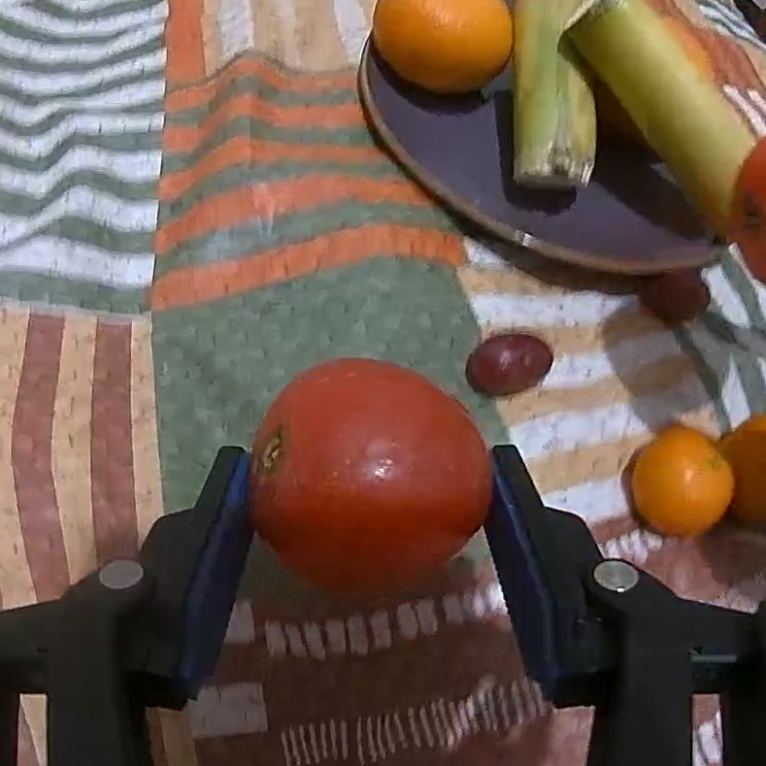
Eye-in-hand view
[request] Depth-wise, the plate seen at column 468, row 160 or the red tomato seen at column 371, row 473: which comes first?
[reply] the red tomato
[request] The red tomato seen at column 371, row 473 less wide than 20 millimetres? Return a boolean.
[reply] false
